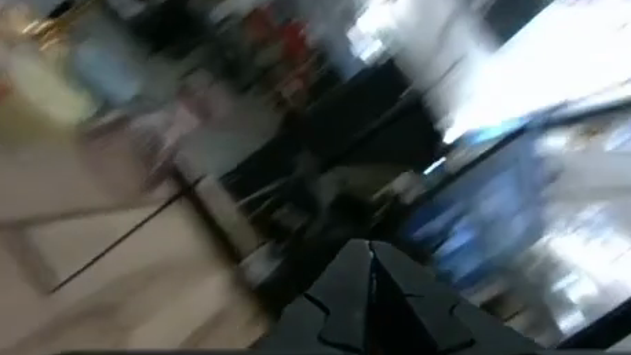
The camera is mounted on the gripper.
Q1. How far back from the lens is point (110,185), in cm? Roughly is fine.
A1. 33

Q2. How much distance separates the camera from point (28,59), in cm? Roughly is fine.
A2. 26

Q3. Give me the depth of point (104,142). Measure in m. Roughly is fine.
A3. 0.35

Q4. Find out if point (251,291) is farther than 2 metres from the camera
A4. no

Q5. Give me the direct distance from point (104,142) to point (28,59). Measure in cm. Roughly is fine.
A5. 9

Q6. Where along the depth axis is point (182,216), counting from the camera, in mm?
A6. 783

